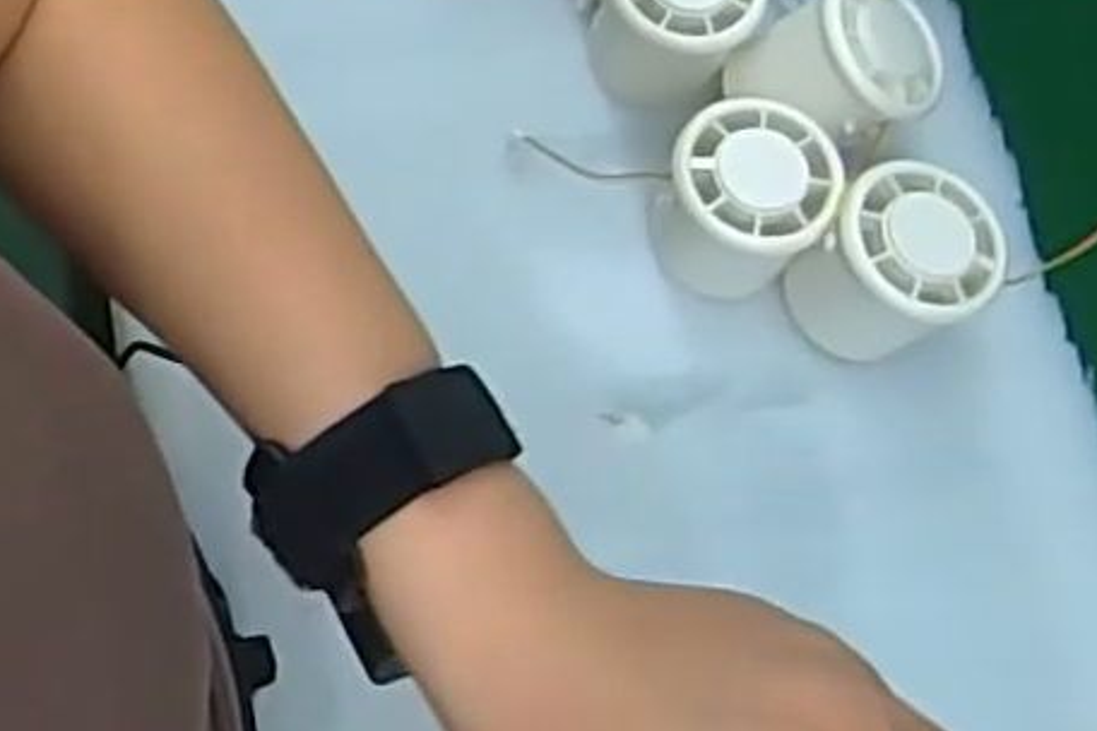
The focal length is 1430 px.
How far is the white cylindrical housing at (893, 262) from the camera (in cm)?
49.0
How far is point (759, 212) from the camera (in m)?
0.475
